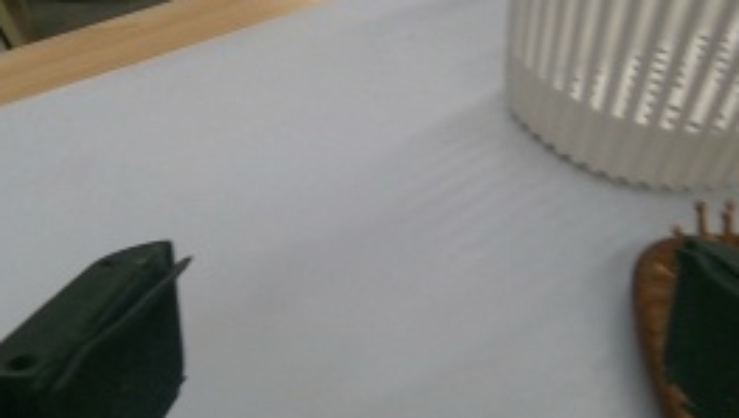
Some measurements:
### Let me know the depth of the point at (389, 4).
33.5 centimetres.

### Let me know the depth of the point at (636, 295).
17.9 centimetres.

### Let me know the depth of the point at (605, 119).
21.1 centimetres.

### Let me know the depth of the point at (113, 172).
25.2 centimetres.

